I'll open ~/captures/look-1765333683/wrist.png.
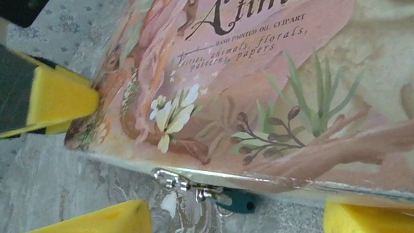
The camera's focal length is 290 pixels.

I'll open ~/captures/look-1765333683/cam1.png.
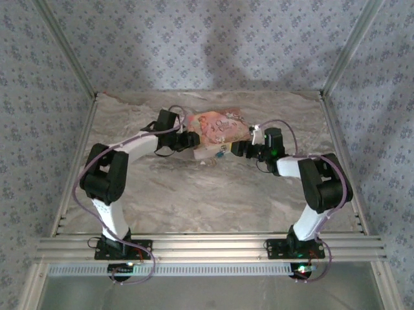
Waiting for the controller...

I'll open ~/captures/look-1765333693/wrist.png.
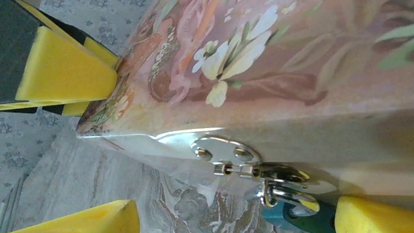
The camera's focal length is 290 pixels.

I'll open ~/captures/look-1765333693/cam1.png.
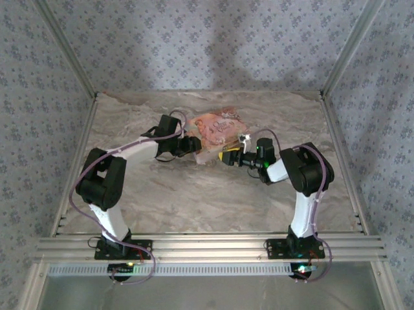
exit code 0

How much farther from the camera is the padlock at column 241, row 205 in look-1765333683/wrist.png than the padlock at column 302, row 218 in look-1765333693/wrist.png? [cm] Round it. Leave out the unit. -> 6
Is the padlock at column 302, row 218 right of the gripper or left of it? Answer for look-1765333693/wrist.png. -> right
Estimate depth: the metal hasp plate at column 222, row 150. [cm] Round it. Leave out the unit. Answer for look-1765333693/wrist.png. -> 7
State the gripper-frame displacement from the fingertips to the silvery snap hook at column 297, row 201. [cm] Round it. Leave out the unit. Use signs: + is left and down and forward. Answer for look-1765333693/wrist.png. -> (-2, -1, 0)
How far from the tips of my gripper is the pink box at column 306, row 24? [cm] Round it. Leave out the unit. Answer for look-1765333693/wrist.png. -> 6
